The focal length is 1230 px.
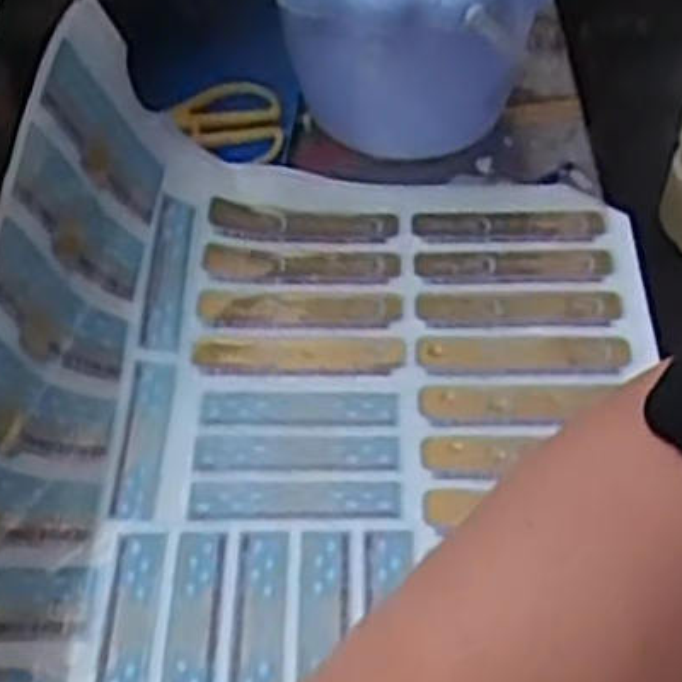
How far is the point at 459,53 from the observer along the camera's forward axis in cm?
57.4

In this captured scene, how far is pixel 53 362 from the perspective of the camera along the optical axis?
522 millimetres

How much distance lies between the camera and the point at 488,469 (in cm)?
50.9

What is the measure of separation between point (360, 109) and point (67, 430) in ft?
0.758

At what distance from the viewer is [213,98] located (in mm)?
664

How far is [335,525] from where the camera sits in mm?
484

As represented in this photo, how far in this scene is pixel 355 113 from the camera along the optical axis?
25.07 inches

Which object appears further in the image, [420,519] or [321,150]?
[321,150]

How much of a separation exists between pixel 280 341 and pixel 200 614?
0.478 ft

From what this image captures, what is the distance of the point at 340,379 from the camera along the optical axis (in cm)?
54.0

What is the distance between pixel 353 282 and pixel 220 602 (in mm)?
185

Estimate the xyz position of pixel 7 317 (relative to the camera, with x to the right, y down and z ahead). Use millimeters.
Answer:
(-131, -9, 486)

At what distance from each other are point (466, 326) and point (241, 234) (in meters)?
0.122

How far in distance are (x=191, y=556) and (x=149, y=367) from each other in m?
0.103

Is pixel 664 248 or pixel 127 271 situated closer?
pixel 127 271

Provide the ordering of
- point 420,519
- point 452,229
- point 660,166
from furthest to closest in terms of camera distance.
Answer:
1. point 660,166
2. point 452,229
3. point 420,519

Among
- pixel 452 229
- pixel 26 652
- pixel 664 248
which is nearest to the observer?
pixel 26 652

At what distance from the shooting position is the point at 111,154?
54.9 centimetres

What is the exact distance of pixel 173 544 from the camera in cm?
47.7

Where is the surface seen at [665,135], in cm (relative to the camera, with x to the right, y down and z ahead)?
(29.4, -18.5, 112.1)

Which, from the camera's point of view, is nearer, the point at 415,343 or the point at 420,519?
the point at 420,519

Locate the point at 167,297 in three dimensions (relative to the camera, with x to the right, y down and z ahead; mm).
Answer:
(-79, -20, 567)

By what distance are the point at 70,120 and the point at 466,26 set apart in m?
0.179
